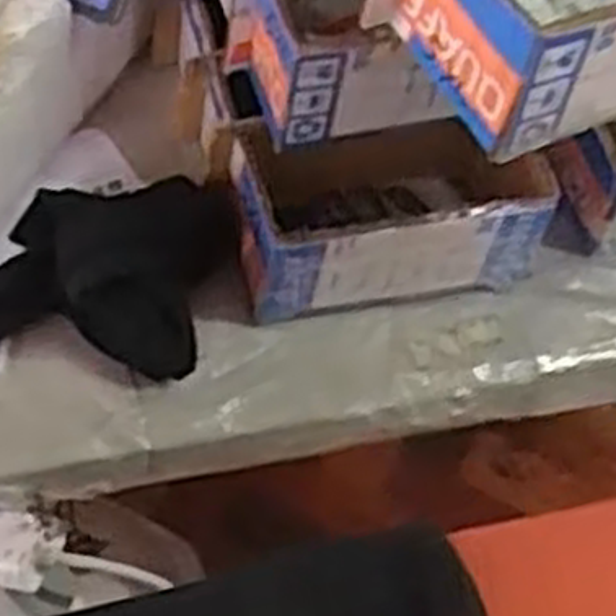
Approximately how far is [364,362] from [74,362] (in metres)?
0.156

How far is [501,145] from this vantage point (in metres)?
0.570

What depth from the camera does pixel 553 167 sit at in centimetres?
75.6

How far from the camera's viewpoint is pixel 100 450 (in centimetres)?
64.8

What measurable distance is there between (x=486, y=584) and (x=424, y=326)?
0.238 meters

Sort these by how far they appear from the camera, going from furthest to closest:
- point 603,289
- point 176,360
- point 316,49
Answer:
point 603,289
point 176,360
point 316,49

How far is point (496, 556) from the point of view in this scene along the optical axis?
1.633ft

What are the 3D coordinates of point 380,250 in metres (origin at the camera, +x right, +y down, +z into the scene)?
(0.036, -0.030, 0.665)

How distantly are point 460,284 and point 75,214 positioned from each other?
0.705ft

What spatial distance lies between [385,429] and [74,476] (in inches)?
6.59

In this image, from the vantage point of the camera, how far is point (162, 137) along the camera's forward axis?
766 millimetres

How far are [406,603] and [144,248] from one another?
0.279m

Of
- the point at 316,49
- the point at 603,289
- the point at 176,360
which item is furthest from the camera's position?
the point at 603,289

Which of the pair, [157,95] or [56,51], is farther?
[157,95]

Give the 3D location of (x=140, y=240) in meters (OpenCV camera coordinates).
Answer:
(-0.088, -0.036, 0.671)

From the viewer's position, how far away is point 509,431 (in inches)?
36.07

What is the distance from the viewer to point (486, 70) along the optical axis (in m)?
0.553

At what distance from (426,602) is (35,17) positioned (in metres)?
0.369

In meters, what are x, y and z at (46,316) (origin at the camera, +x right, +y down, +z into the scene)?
(-0.141, 0.005, 0.677)

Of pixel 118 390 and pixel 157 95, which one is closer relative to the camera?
pixel 118 390

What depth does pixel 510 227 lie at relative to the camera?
694 millimetres

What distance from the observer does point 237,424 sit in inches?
25.99
